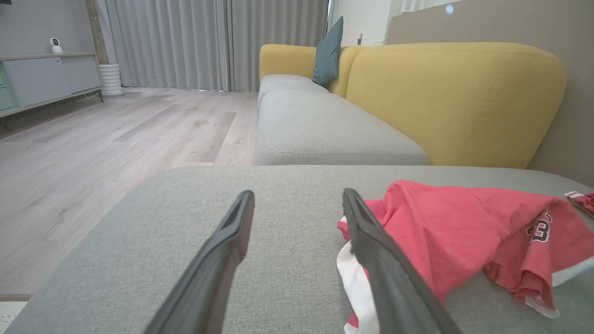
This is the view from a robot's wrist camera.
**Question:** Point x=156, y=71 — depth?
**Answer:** About 330 centimeters.

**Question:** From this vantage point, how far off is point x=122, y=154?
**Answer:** About 132 centimeters.

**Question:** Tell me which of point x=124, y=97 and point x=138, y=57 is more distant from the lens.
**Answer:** Point x=138, y=57.

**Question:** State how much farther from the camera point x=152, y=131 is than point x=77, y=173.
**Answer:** About 60 centimeters.

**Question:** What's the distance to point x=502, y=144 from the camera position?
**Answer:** About 66 centimeters.

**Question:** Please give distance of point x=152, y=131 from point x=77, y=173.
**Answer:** About 69 centimeters.

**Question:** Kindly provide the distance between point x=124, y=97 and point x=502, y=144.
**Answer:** About 354 centimeters.

